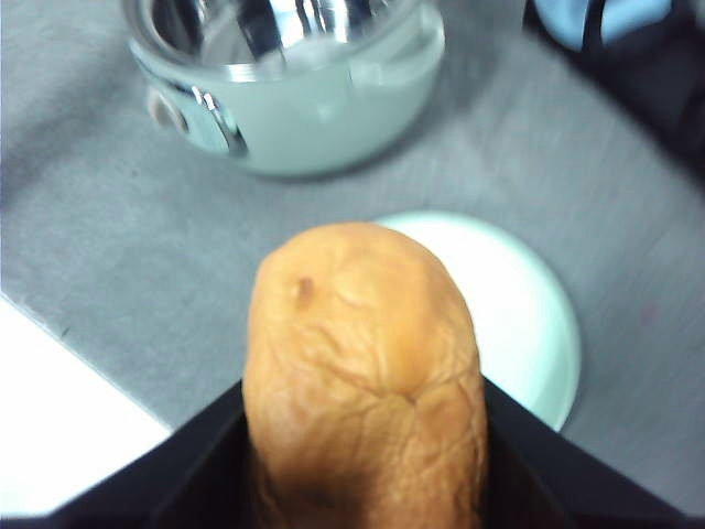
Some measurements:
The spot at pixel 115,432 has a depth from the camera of 37.2 cm.
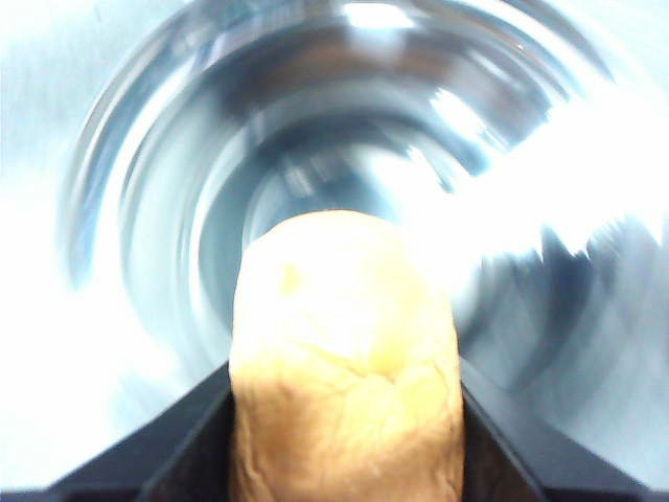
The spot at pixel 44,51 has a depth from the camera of 34.5 cm.
